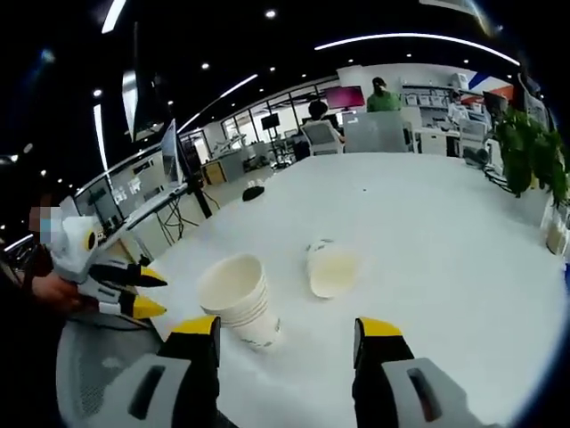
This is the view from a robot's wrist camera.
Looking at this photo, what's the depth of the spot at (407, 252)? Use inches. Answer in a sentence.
The camera is separated from the spot at (407, 252) by 10.9in.
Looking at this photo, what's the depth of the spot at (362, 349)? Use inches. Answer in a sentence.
The camera is separated from the spot at (362, 349) by 2.9in.
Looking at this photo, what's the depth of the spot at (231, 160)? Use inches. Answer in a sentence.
The camera is separated from the spot at (231, 160) by 176.4in.
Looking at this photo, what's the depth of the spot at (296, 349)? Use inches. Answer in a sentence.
The camera is separated from the spot at (296, 349) by 7.8in.
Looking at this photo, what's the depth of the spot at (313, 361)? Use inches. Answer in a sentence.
The camera is separated from the spot at (313, 361) by 7.0in.
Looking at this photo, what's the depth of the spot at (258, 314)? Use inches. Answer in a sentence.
The camera is separated from the spot at (258, 314) by 6.4in.
